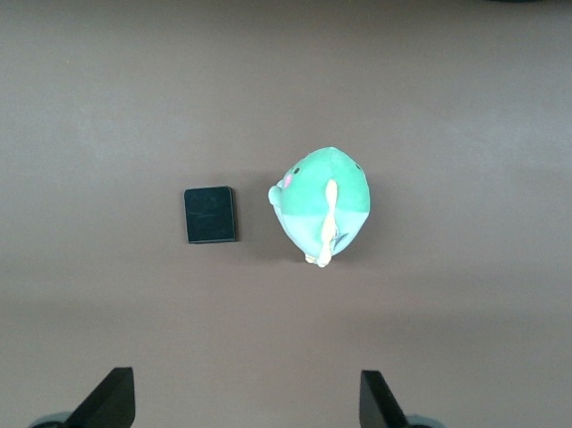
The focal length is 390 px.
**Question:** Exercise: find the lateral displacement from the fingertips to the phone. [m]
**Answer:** Left: 0.084 m.

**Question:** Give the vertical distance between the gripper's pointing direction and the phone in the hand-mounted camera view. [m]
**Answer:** Up: 0.048 m.

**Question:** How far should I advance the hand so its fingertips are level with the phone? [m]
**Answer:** Approx. 0.426 m.

